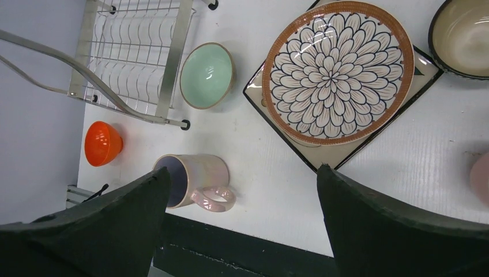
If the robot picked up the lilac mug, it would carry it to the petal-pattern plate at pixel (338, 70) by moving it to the right in the frame.
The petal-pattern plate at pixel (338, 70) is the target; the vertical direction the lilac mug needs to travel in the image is up.
